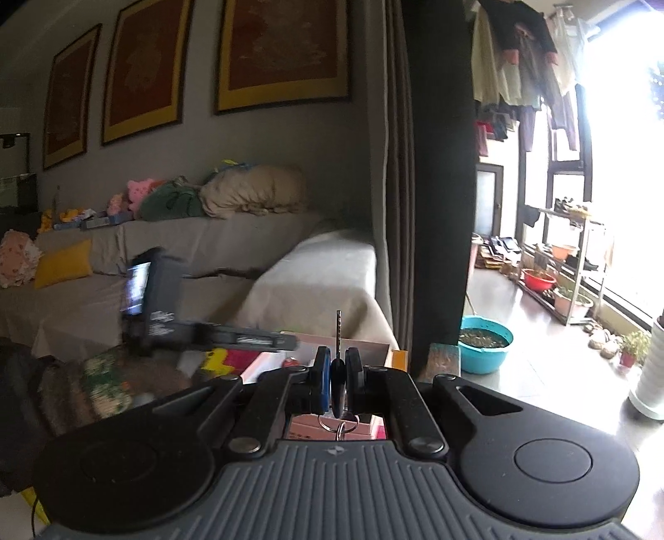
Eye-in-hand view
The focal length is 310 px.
I want to know how far point (208,460) is from the camera.
1) 49 millimetres
2) 399 millimetres
3) 198 millimetres
4) 98 millimetres
-> 1
Could you estimate how far point (328,281) is from the camera?
1) 1937 millimetres
2) 912 millimetres
3) 626 millimetres
4) 1329 millimetres
-> 3
Depth-wise, point (265,506) or point (356,25): which comes first?
1) point (265,506)
2) point (356,25)
-> 1
Can you measure point (208,460) to point (356,25)?
1) 1662 millimetres
2) 3470 millimetres
-> 1
Tell me the distance from the viewpoint to point (267,23).
1) 811 millimetres
2) 1619 millimetres
3) 1146 millimetres
4) 2287 millimetres
-> 3
